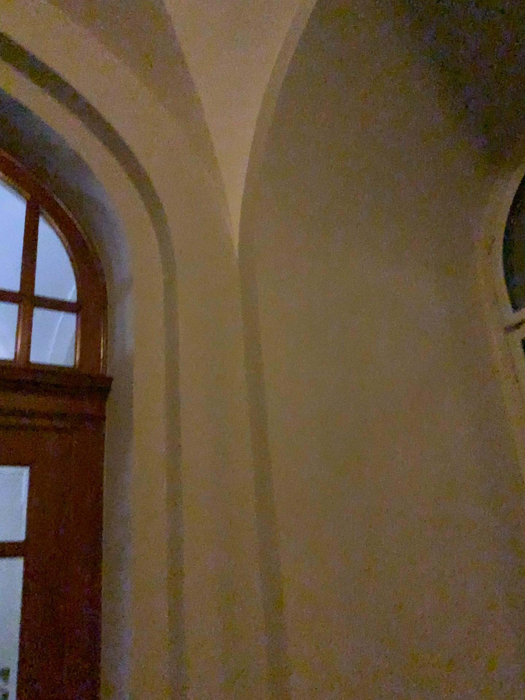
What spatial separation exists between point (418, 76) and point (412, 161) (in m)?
0.43

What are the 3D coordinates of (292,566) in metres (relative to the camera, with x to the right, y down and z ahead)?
(0.12, 0.89, 2.31)

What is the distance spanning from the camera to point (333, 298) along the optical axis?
291 cm

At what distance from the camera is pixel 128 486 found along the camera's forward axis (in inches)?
97.0

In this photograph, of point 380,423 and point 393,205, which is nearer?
point 380,423

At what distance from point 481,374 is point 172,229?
5.92 ft

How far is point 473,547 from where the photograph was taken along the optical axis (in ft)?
8.86

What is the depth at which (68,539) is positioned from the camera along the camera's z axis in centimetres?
252

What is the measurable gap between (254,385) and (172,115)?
4.67 feet

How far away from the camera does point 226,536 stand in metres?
2.38

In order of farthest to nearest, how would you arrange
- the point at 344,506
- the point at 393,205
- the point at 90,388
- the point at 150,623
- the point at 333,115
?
the point at 393,205 → the point at 333,115 → the point at 90,388 → the point at 344,506 → the point at 150,623

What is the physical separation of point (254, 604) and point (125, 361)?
47.3 inches

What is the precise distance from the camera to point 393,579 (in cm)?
246

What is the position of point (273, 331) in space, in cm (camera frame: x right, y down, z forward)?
(6, -5, 269)

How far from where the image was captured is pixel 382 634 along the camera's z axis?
234 centimetres

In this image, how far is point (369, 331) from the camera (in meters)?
2.93

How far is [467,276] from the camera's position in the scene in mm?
3340

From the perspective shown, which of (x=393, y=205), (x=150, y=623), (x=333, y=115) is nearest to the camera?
(x=150, y=623)

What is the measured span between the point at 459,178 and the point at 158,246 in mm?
1745

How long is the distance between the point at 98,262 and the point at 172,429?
1.01 m

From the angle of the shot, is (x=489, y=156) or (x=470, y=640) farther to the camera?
(x=489, y=156)

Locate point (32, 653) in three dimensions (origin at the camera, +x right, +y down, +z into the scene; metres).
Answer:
(-0.91, 1.24, 2.31)

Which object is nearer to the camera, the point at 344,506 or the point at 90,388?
the point at 344,506
